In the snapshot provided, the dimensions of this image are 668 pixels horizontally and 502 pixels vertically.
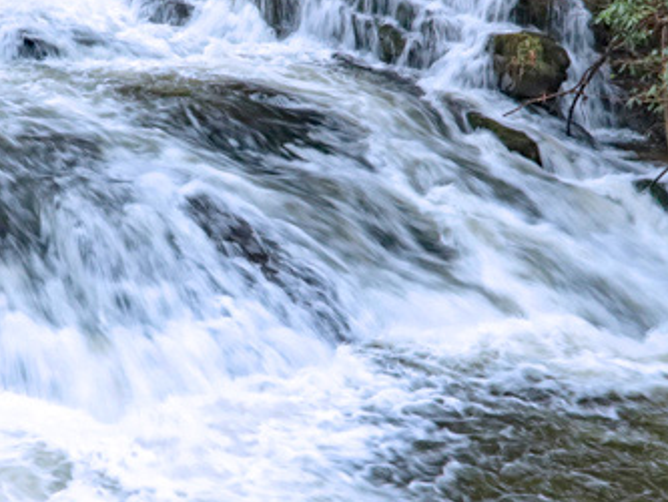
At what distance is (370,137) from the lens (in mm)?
10964

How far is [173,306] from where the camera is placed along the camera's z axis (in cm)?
852

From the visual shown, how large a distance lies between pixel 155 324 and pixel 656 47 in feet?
20.5

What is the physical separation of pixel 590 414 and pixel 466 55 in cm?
541

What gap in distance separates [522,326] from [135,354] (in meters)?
2.98

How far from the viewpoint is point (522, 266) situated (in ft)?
32.3

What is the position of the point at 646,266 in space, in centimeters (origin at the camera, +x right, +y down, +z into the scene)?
(256, 13, 1037)

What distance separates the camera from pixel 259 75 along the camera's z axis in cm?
1188

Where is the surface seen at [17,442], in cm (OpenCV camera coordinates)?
(-189, 114, 709)

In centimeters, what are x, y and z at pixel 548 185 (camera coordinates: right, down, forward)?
(188, -58, 1105)

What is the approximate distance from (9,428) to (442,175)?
16.0ft

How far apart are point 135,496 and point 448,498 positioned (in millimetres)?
1749

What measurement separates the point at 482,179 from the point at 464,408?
3.43 m

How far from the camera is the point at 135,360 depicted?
799 centimetres

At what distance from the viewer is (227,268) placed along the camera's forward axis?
8.91 meters

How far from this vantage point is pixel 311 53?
1277 cm

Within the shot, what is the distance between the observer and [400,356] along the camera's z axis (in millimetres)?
8583

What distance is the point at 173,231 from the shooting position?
9.05 meters
